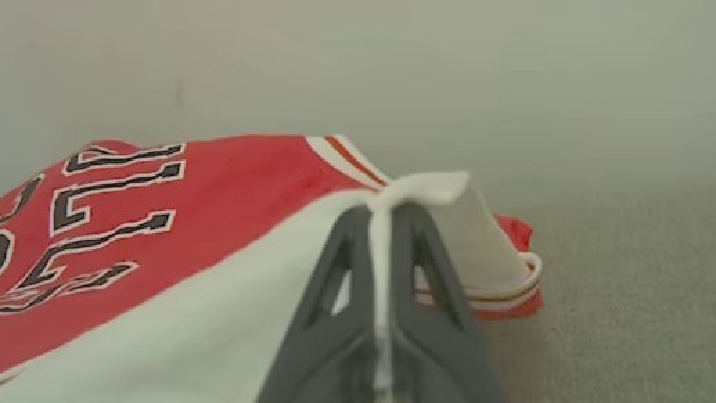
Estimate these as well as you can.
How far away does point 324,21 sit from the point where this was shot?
43.5 centimetres
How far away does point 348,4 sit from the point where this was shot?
42.7 centimetres
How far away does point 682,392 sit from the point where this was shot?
20.8 centimetres
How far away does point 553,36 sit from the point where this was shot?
41.8 centimetres
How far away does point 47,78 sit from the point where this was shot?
49.1 centimetres
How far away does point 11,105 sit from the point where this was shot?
50.8 centimetres
